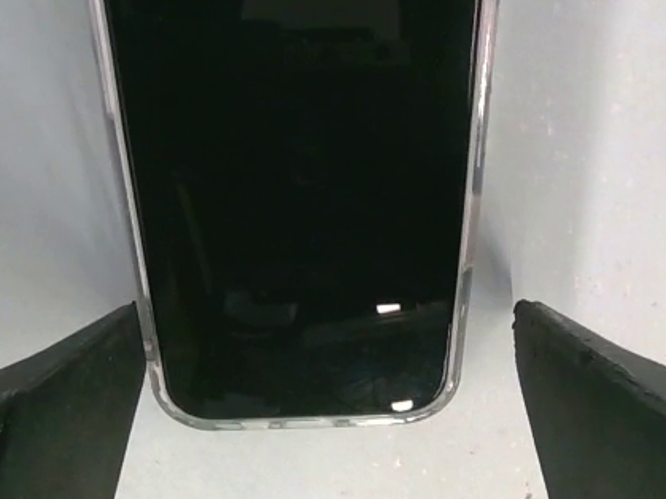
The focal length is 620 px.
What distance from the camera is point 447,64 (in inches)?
4.66

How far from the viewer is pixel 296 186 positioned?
126 mm

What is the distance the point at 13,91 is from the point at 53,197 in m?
0.024

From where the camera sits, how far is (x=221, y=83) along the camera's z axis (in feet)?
0.384

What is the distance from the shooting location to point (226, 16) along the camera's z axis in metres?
0.112

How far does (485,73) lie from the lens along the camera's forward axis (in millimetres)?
125

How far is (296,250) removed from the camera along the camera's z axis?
0.435 ft

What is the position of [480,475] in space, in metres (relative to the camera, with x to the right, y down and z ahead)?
(0.043, 0.066, 0.181)

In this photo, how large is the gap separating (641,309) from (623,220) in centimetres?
2.7

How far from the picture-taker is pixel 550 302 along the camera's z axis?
15.5 cm

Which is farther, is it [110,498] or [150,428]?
[150,428]

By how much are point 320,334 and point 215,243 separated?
0.033 m

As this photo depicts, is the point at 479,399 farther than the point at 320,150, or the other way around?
the point at 479,399

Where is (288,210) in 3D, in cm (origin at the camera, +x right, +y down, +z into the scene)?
(-0.9, -0.8, 12.9)

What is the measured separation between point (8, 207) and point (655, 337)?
0.530ft

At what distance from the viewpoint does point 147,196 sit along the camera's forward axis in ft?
0.417

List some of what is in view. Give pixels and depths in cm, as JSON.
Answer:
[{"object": "phone", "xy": [301, 126], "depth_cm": 12.1}]
